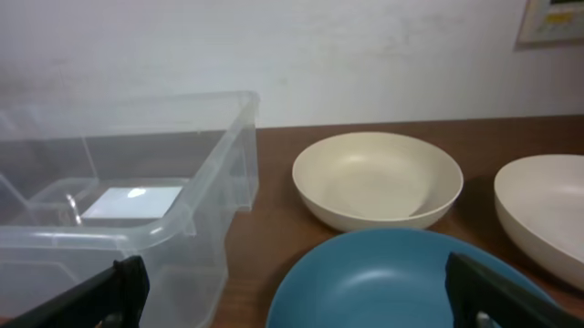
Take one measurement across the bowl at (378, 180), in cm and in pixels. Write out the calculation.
Actual span ≈ 19.5 cm
Edges: (295, 183), (463, 177)
Span in the image = sqrt((463 - 295)^2 + (183 - 177)^2) = 168 px
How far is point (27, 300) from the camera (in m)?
0.237
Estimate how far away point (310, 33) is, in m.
0.533
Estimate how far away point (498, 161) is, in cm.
44.3
